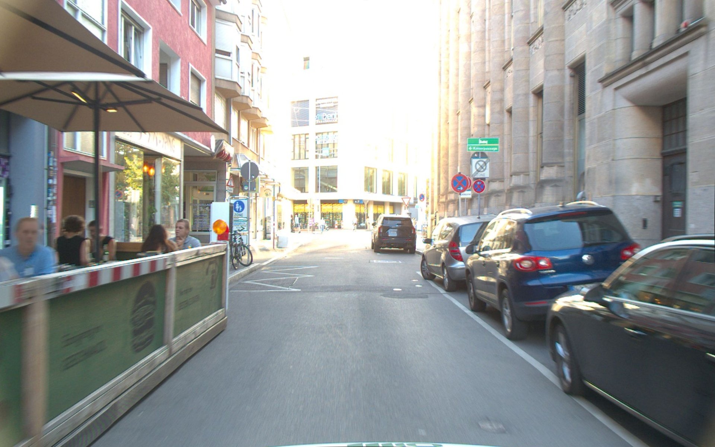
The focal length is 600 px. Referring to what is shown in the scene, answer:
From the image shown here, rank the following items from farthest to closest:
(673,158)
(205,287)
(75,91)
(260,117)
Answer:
(260,117), (673,158), (205,287), (75,91)

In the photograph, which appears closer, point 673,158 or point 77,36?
point 77,36

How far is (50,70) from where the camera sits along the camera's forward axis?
5144mm

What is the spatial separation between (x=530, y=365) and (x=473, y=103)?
22087 millimetres

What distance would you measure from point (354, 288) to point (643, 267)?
9545 mm

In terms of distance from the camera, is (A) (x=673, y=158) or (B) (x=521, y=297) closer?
(B) (x=521, y=297)

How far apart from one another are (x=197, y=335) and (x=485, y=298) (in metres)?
4.75

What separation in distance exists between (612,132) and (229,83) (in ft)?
58.0

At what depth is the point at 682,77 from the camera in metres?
10.2

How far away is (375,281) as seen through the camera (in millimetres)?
15076

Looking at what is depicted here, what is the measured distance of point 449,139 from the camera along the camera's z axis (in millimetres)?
34117

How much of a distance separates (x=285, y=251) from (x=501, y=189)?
10.4 meters

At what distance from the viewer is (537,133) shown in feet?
66.4

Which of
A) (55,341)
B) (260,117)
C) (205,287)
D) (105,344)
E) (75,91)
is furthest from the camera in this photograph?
(260,117)

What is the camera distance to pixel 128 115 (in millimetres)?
8347

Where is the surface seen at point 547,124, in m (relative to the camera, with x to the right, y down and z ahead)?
(5.28, -2.60, 17.24)

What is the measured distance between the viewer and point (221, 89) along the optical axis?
25.8 metres

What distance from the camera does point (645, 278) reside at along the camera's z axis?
4.46 m

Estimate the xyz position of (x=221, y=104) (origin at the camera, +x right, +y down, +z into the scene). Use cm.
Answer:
(-636, -492, 2699)

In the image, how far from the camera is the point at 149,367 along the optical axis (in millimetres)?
5355

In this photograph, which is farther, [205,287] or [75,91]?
[205,287]

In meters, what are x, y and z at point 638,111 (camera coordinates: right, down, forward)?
(5.50, -2.07, 12.02)

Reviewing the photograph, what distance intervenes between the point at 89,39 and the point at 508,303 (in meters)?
6.01
